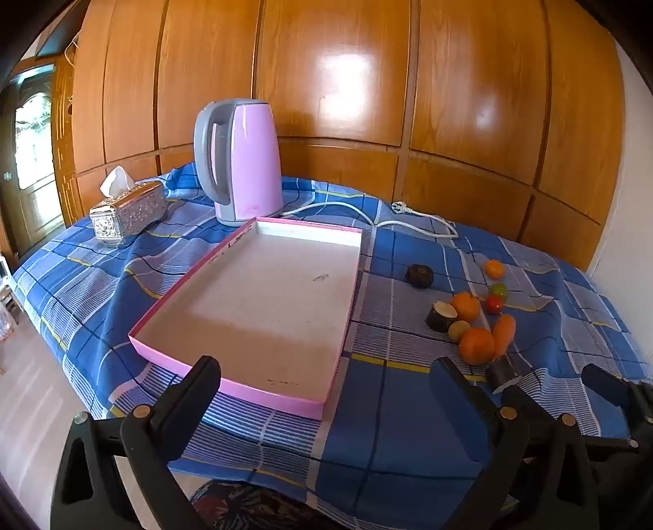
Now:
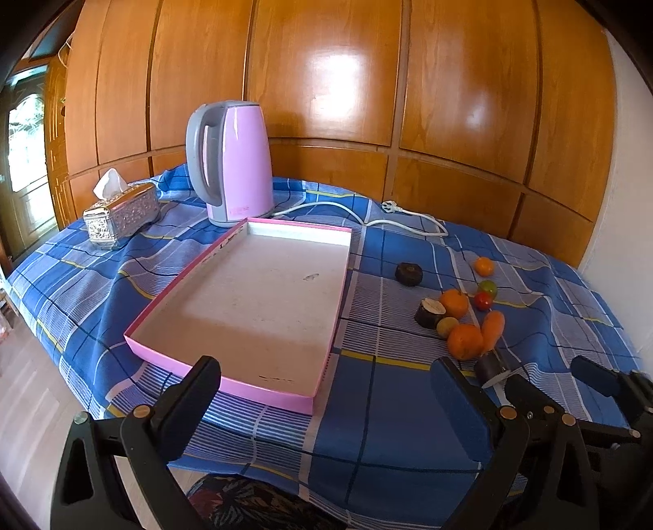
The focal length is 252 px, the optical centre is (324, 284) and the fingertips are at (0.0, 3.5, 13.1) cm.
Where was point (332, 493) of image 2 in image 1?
[340, 500]
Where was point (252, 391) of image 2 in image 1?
[259, 395]
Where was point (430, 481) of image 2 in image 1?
[439, 487]
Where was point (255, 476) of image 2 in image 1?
[261, 482]
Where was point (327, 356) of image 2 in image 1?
[337, 359]
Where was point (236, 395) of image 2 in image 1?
[243, 399]
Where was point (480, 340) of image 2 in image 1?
[492, 344]
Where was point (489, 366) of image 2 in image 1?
[501, 371]
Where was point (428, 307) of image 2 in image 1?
[440, 310]
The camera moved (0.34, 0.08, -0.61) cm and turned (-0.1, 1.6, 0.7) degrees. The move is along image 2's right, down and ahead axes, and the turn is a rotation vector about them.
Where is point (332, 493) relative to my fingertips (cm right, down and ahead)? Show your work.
Same point in image 1: (340, 500)
Lens distortion: too large to triangulate
Depth ≈ 12.7 cm
Right of the camera ≈ 0.6 cm
Down from the camera ≈ 14.3 cm
Offset = (right, down, depth) − fingertips = (0.6, 14.3, 12.7) − (0.0, 3.5, 13.1) = (0.6, 10.8, -0.4) cm
Between the fingers? no
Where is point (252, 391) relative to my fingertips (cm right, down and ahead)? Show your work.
Same point in image 1: (259, 395)
Lens distortion: small
Without the rotation = (259, 395) rotated by (0.1, -1.6, -0.7) degrees = (253, 396)
Disparity in y = 396 − 391 = 5 px, too small to triangulate
Depth ≈ 15.9 cm
Right of the camera ≈ -5.0 cm
Down from the camera ≈ 7.5 cm
Offset = (right, down, depth) − fingertips = (-5.0, 7.5, 15.9) − (0.0, 3.5, 13.1) = (-5.0, 4.0, 2.8) cm
Between the fingers? no
